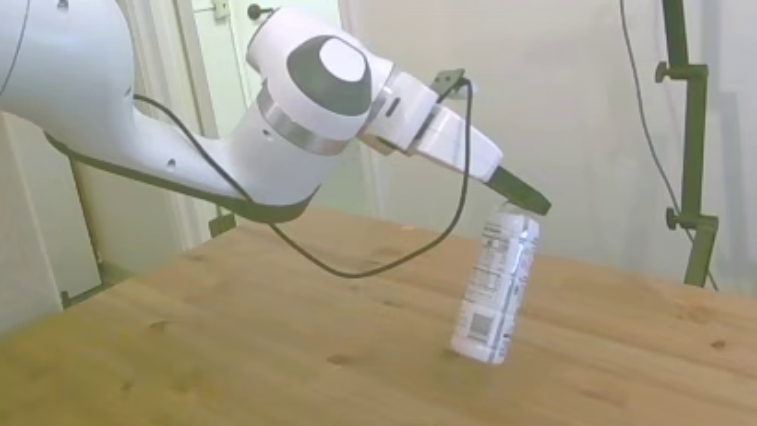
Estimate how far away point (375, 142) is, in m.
0.733
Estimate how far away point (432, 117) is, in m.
0.687
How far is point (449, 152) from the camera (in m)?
0.676
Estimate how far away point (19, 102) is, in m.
0.478
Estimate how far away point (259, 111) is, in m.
0.647
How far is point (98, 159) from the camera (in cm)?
56.6
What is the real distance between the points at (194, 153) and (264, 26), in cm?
14.4
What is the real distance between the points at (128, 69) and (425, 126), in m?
0.280
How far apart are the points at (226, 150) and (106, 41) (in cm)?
19.8
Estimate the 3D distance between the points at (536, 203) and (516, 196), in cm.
2.6
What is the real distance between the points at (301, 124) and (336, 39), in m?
0.095
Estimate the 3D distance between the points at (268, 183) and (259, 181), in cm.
0.8
